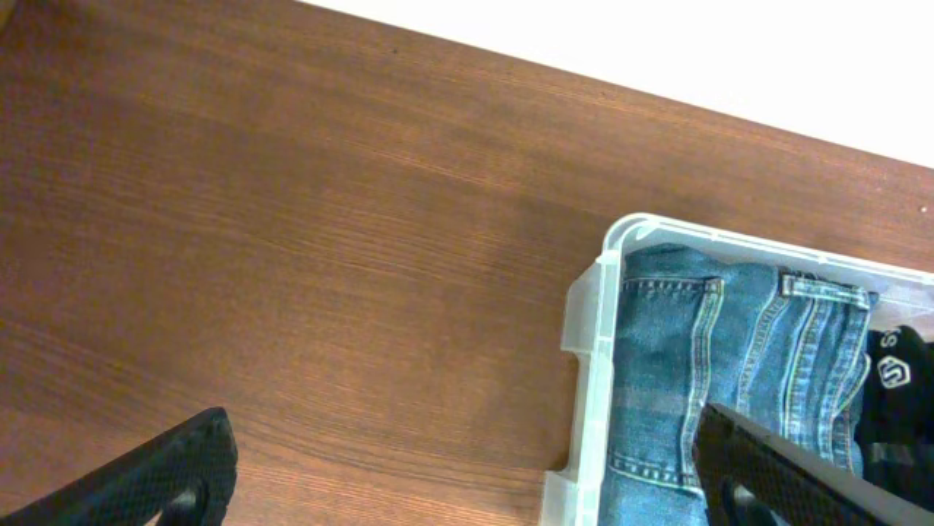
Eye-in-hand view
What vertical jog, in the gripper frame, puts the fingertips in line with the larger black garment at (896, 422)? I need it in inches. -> down by 7.1in
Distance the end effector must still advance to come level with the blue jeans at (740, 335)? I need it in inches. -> roughly 7.9in
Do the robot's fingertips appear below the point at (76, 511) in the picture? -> no
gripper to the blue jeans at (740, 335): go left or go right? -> right
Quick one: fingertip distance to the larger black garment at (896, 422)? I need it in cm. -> roughly 40.5cm
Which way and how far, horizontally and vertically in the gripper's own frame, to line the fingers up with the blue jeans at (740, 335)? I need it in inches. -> right by 7.4in, down by 4.5in
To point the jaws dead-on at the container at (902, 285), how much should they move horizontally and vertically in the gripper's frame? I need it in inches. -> right by 12.2in, down by 3.5in
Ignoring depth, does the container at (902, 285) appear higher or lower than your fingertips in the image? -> higher
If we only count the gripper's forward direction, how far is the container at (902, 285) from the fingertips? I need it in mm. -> roughly 224mm
